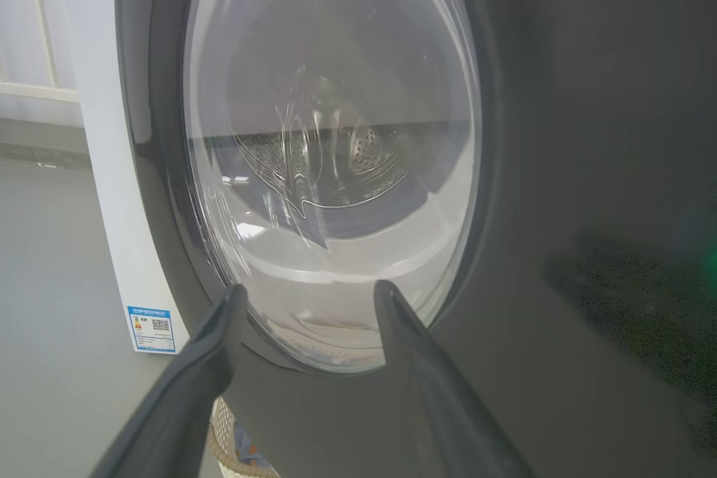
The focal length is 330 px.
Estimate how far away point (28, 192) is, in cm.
96.2
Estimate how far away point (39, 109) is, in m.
1.139
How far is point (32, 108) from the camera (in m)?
1.136
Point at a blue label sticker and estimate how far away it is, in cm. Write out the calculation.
Pixel: (151, 328)
Opposite edges: (131, 333), (172, 326)
Size in the image = √((172 − 131)² + (333 − 326)²) = 42 px
True size ≈ 7.1 cm
Distance = focal length × true size / size in the image = 330 × 7.1 / 42 = 55.8 cm
